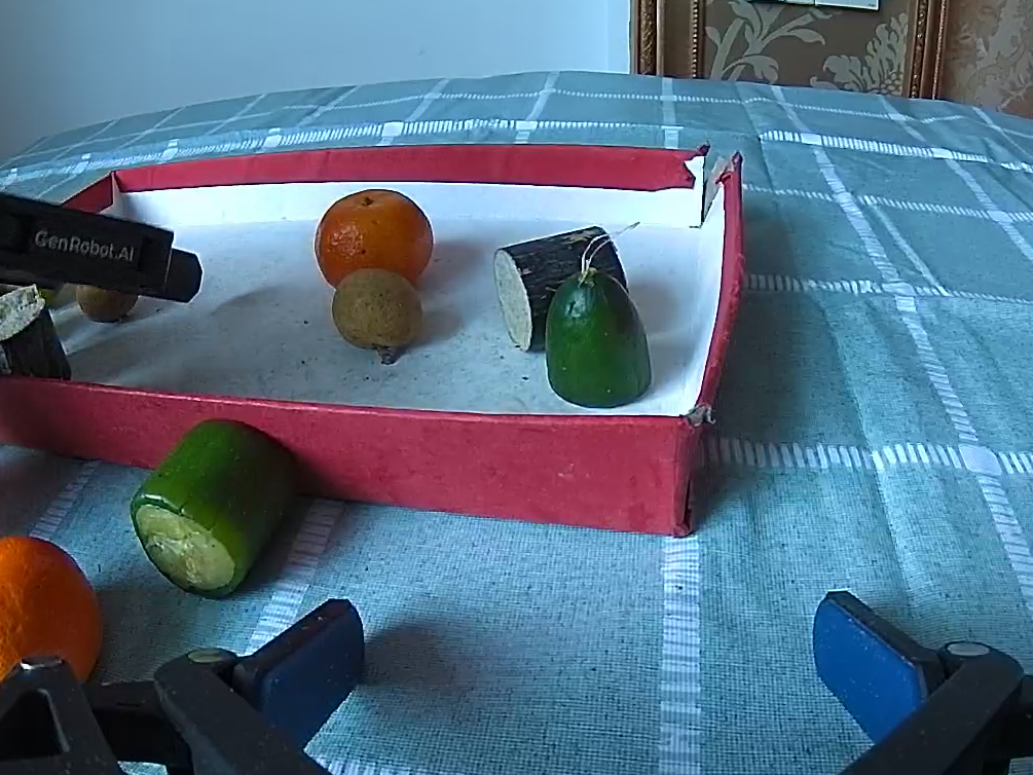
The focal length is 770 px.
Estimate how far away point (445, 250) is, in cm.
30.3
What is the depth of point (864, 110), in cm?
51.5
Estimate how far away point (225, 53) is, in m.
0.747
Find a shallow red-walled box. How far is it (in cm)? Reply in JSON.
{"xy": [617, 472], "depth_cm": 16.8}
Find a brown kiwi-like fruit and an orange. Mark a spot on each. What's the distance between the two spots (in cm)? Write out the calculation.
Brown kiwi-like fruit: at (377, 305), depth ≈ 23.2 cm
Orange: at (371, 231), depth ≈ 25.6 cm
Offset in the image plane ≈ 3.2 cm
Depth offset = 25.6 - 23.2 = 2.4 cm
Total distance = √(offset in the image plane² + depth offset²) = √(3.2² + 2.4²) = 4.0 cm
